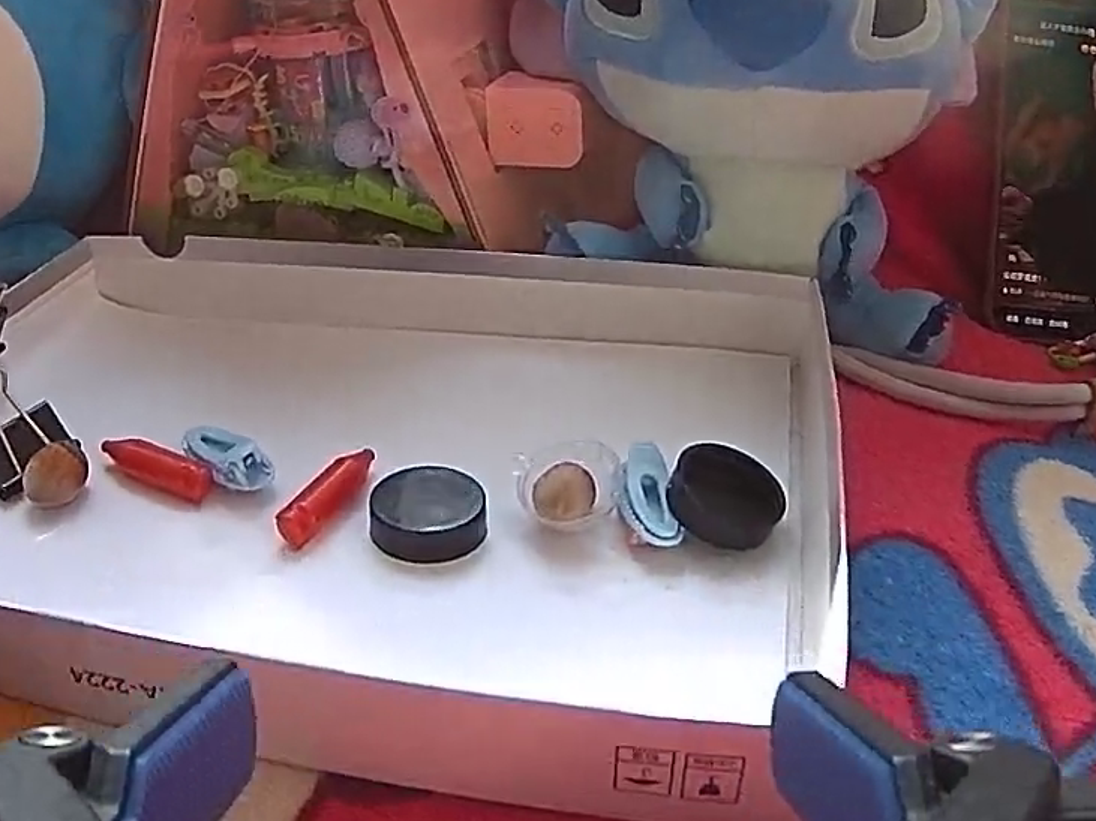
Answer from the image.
Q: If you cut the photo vertically between the black cap located at x=425, y=508 and the phone, would the phone be on the left-hand piece? Answer in JSON.
A: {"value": "no"}
Q: If this photo were cut into a left photo and a right photo, which one, left or right, would the phone mostly fit into? Answer in JSON.
A: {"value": "right"}
